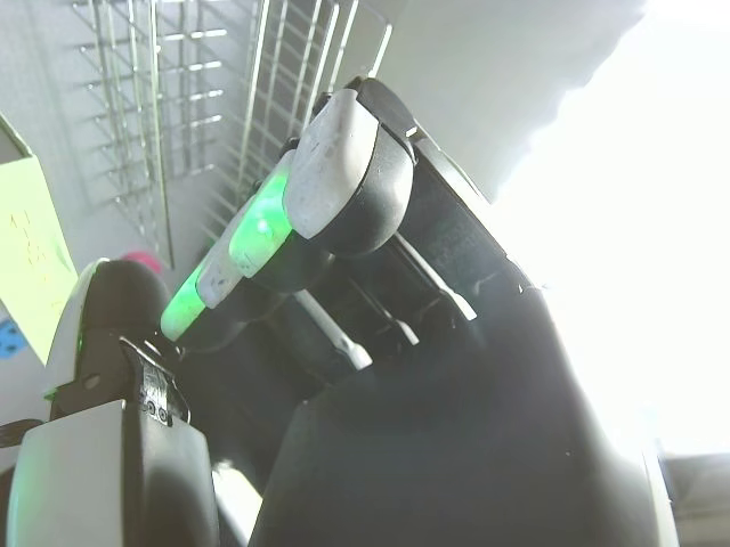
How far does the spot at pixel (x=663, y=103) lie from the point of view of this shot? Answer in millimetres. About 327 mm from the camera.
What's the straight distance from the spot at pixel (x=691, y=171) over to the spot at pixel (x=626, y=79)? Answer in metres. Looks like 0.113 m.
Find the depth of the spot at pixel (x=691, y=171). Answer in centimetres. It's roughly 35.3 cm from the lens.
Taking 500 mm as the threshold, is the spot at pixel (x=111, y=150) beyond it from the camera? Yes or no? No.
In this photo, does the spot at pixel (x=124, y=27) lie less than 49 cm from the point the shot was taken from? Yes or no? Yes.
